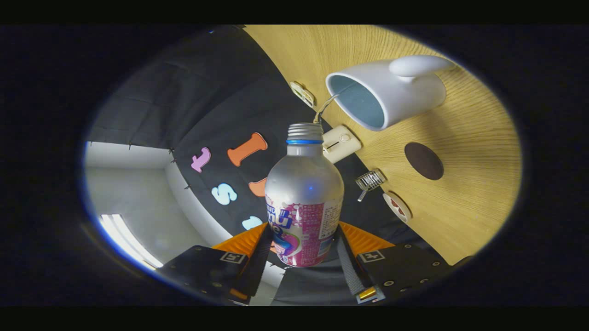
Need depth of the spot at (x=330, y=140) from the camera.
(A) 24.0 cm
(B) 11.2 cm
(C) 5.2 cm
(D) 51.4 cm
(D) 51.4 cm
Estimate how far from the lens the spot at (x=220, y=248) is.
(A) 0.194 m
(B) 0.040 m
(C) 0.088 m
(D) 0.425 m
(C) 0.088 m
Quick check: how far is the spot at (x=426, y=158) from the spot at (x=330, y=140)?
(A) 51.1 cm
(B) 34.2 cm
(B) 34.2 cm
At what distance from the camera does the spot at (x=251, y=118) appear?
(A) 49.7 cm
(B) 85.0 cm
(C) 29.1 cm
(B) 85.0 cm
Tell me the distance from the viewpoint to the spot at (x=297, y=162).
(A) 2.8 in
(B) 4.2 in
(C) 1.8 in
(B) 4.2 in
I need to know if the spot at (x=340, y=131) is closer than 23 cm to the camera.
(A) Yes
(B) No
(B) No
